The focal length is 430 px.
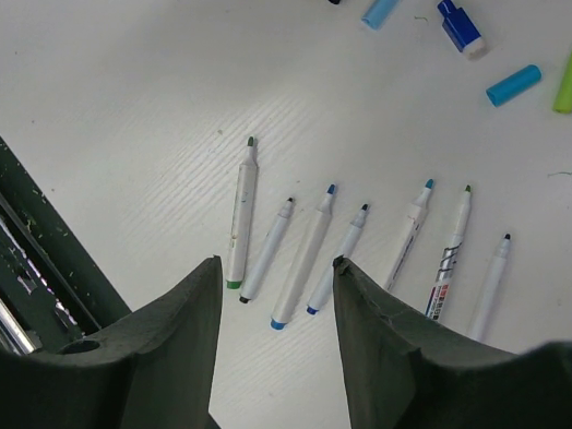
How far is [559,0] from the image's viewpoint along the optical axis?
0.266m

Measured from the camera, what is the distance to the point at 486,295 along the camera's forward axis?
0.919ft

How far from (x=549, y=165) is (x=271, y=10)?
216mm

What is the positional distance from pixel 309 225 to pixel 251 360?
11.4cm

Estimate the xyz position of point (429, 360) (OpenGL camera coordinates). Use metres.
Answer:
(0.020, -0.021, -0.060)

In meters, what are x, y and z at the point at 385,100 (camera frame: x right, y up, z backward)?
(0.068, 0.077, -0.291)

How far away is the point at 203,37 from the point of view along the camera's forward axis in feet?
1.036

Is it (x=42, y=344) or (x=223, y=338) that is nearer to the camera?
(x=223, y=338)

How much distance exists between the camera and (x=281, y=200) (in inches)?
12.23

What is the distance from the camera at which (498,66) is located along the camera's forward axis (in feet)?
0.903

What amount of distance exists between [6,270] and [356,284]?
0.362 metres

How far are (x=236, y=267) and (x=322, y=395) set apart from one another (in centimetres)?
11.4

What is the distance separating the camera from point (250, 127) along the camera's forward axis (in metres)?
0.312

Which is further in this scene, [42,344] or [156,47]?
[42,344]

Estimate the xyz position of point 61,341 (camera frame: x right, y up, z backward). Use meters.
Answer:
(-0.190, -0.107, -0.356)

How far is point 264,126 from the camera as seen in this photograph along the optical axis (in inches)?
12.20

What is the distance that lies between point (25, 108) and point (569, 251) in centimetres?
42.3

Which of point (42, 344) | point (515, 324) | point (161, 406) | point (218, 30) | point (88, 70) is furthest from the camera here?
point (42, 344)

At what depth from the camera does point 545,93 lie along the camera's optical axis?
270 mm

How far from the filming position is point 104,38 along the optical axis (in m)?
0.333

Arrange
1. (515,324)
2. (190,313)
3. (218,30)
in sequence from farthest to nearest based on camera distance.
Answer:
1. (218,30)
2. (515,324)
3. (190,313)

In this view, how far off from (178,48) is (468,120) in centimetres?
21.5

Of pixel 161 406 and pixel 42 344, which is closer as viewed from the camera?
pixel 161 406
